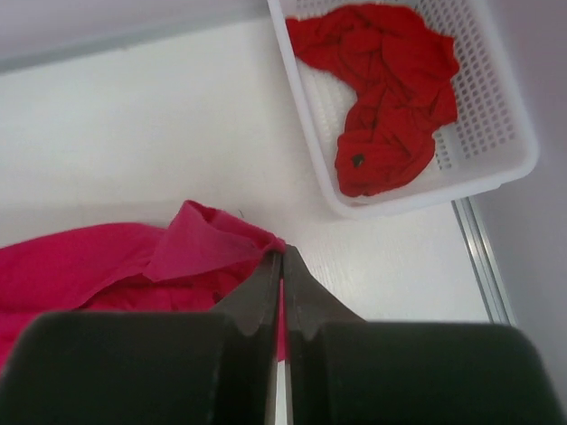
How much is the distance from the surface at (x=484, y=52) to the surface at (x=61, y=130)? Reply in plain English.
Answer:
Looks like 23.1 in.
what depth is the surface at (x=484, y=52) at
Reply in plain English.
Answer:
The depth is 17.8 in.
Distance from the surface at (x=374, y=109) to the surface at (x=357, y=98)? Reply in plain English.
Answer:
Just about 1.6 in.
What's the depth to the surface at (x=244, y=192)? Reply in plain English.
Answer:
It's 19.5 in away.
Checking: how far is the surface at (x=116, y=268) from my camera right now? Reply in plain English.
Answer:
Around 16.4 in.
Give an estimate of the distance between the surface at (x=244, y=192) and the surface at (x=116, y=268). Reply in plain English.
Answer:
About 7.5 in apart.
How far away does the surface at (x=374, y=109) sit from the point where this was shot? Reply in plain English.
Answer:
Roughly 18.9 in.
